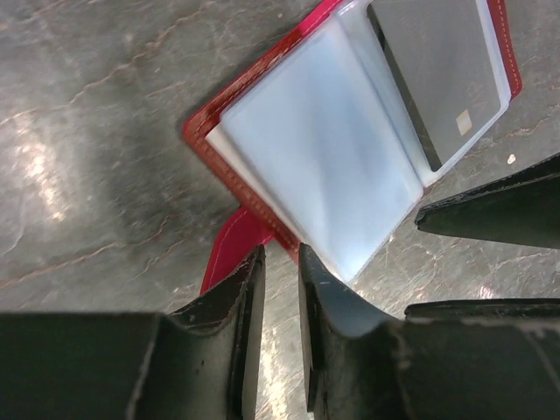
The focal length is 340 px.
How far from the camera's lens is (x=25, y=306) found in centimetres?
12.0

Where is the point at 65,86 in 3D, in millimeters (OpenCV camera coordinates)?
(-70, -39, 107)

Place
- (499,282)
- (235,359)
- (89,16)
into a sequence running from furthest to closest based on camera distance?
(499,282) → (89,16) → (235,359)

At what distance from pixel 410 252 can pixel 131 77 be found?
0.164 metres

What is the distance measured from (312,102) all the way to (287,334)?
114mm

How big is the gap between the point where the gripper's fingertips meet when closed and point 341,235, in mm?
30

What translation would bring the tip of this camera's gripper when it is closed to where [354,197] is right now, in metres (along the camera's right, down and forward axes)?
(0.033, -0.026, 0.005)

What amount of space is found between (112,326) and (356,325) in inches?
1.88

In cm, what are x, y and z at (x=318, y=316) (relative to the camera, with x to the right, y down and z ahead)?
(0.8, 2.5, 8.0)

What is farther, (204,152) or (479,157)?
(479,157)

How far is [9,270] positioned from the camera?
0.115m

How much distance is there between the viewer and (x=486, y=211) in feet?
0.427

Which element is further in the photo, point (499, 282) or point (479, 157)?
point (499, 282)

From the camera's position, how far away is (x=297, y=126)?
133mm

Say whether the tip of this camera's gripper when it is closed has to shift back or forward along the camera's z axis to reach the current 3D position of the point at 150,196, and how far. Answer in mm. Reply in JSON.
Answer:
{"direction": "back", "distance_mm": 21}

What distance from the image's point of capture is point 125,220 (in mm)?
126

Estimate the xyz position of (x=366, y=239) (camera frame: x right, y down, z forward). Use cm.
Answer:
(3.9, 1.4, 16.4)

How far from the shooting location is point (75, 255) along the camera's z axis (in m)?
0.122

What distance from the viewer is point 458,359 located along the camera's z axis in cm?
3.2

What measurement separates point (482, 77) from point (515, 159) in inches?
2.96

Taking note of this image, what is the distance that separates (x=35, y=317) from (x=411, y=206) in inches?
6.47

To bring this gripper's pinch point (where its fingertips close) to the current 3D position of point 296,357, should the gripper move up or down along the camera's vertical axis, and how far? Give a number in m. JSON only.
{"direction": "down", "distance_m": 0.058}

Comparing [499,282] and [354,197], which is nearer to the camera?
[354,197]

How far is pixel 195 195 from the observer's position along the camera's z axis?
135 millimetres

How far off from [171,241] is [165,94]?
5.5cm

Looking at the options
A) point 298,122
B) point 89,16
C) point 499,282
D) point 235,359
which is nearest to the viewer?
point 235,359

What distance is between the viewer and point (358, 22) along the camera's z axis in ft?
0.430
